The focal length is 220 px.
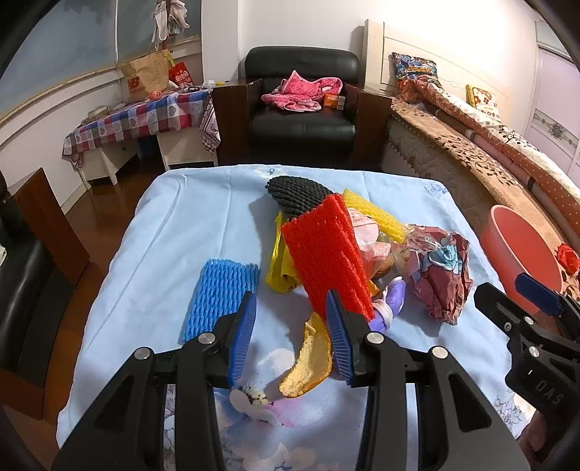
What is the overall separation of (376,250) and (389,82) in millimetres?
1693

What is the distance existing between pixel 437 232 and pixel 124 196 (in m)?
1.61

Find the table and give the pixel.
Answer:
(174, 232)

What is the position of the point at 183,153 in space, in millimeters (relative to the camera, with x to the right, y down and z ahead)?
(-654, -522, 1181)

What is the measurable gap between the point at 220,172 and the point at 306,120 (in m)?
0.87

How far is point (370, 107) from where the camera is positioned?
36.46 inches

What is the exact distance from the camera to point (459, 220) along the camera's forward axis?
0.29m

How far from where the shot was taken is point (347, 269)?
5.84 inches

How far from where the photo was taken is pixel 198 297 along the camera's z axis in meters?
0.18

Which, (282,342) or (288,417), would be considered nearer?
(288,417)

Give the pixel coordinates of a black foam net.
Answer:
(294, 196)

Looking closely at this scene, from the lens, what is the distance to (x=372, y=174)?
34.4 centimetres

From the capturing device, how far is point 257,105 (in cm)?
108.9

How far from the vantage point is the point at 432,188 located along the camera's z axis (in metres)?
0.34

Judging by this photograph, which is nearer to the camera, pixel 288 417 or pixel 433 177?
pixel 288 417

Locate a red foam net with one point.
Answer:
[326, 261]

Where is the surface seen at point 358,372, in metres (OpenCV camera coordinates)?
(0.023, 0.045, 0.063)

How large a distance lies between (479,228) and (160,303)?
0.74 m

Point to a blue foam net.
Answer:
(218, 290)

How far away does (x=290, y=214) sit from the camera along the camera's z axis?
232mm

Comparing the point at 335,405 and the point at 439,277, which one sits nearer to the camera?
the point at 335,405
